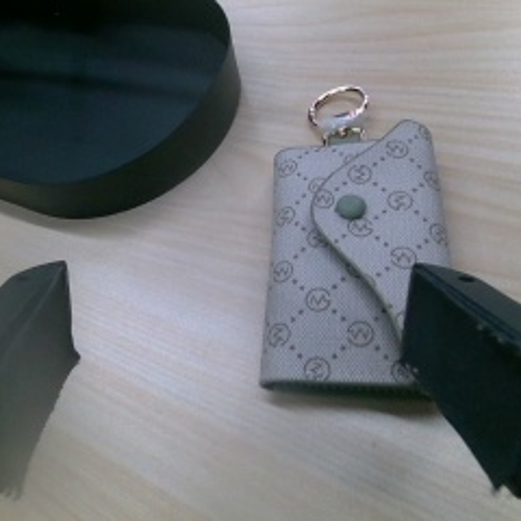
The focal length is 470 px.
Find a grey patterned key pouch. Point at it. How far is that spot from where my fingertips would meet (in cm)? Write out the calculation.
Where the fingertips would meet: pixel (231, 287), depth ≈ 11.2 cm
Grey patterned key pouch: pixel (359, 218), depth ≈ 16.8 cm
Forward = object depth - fingertip depth = 16.8 - 11.2 = 5.6 cm
Right of the fingertips ≈ 5.0 cm
Down from the fingertips ≈ -2.1 cm
Total distance = sqrt(forward^2 + right^2 + down^2) = sqrt(5.6^2 + 5.0^2 + (-2.1)^2) = 7.8 cm
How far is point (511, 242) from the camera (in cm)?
17.6
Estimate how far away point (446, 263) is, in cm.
15.7
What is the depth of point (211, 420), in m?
0.174
